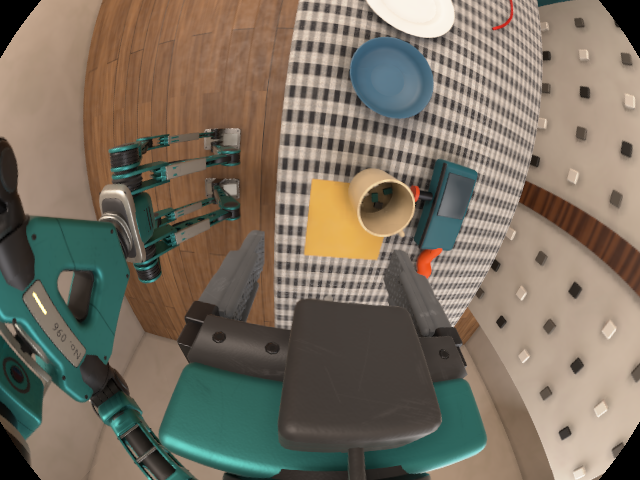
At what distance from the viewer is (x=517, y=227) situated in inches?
32.68

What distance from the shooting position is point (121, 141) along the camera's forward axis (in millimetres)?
921

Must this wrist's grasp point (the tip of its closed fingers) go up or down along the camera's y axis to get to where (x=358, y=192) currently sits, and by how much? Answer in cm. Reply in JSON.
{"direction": "up", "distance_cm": 9.7}

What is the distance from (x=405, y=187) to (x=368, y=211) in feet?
0.461

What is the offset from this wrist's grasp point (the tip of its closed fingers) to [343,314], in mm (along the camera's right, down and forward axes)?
(0, 6, -106)

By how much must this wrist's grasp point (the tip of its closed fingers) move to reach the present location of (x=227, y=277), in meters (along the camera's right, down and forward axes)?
(-0.051, 0.006, -0.057)

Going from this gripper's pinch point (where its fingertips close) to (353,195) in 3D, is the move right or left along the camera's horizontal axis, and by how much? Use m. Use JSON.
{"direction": "right", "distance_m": 0.058}

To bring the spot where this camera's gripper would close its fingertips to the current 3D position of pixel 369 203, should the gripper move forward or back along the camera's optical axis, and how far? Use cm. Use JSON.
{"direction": "forward", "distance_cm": 32.4}

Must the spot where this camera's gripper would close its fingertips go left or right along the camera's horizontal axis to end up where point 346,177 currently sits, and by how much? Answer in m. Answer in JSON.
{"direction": "right", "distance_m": 0.051}

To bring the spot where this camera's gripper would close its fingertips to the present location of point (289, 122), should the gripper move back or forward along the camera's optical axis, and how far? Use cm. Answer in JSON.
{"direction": "forward", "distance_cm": 23.6}

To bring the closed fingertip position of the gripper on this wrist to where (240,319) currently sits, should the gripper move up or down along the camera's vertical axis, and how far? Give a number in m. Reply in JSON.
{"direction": "down", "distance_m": 0.030}

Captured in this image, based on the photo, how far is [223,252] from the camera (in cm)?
136.2

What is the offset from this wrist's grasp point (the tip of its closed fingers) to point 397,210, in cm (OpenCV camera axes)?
(15.5, -7.3, 28.1)

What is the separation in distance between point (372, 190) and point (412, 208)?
0.374ft

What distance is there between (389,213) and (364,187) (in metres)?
0.118

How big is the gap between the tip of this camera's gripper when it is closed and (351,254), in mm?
398

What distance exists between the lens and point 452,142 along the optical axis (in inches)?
16.49

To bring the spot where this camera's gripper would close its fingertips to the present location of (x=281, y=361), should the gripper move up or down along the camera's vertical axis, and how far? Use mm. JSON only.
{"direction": "down", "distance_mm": 24}

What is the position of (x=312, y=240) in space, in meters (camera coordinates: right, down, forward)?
(-0.018, 0.001, 0.523)

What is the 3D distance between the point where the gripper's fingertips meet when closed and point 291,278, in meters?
0.440
